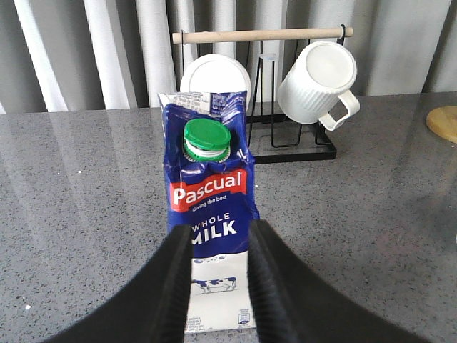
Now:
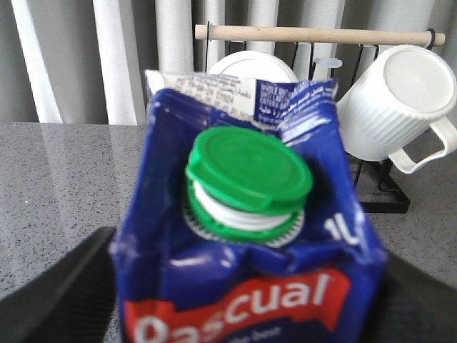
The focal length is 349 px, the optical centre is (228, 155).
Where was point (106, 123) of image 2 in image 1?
[103, 108]
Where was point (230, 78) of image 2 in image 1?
[198, 94]
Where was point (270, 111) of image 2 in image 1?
[217, 108]
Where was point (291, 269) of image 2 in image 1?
[224, 169]
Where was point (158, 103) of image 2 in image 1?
[168, 111]
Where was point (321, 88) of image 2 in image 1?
[238, 97]
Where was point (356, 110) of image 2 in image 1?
[291, 89]
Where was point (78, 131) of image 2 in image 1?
[83, 116]
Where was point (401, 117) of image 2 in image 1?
[318, 93]
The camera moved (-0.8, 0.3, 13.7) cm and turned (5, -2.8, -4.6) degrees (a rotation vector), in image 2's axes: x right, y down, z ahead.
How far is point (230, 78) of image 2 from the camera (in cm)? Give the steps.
In image 1: (198, 94)
Lens distortion: small
Corrected for the turn = (198, 94) rotated by (-5, 2.8, 4.6) degrees = (219, 124)
Parallax in y = 124 - 78 = 46 px
Pixels from centre = 124 - 155 = -31 px
Depth = (focal length * move down - pixels from centre * move ahead) / parallax = (349 * 0.3 - (-31) * 13.7) / 46 = (104.7 - (-424.7)) / 46 = 529.4 / 46 = 11.5 cm
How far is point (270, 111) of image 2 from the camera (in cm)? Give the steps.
In image 1: (217, 108)
Lens distortion: small
Corrected for the turn = (217, 108) rotated by (-5, 2.8, 4.6) degrees = (237, 139)
Parallax in x = 237 - 270 = -33 px
Pixels from centre = 237 - 228 = 9 px
Depth = (focal length * move right - pixels from centre * move ahead) / parallax = (349 * (-0.8) - 9 * 13.7) / (-33) = (-279.2 - 123.3) / (-33) = -402.5 / (-33) = 12.2 cm
